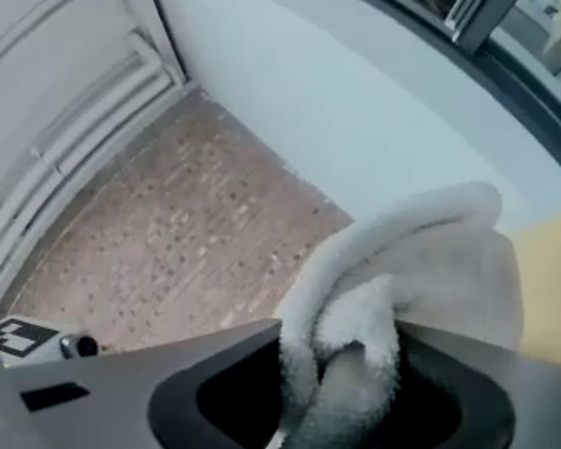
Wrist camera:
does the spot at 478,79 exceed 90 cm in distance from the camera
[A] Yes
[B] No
B
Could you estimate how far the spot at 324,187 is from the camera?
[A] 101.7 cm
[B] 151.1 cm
B
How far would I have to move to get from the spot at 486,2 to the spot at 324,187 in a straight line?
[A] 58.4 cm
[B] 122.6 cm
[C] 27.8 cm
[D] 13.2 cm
B
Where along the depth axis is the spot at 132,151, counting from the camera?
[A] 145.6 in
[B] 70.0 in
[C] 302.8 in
B
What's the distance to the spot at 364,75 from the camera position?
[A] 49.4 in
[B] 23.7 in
B
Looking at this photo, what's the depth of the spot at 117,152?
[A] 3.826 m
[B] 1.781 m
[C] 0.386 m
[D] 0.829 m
B
